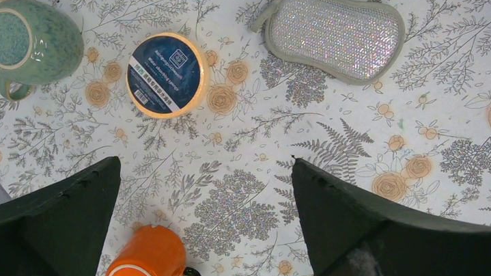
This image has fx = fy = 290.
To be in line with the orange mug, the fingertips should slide 0.07 metres left.
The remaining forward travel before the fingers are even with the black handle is 0.03 metres.
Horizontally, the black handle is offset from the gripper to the left.
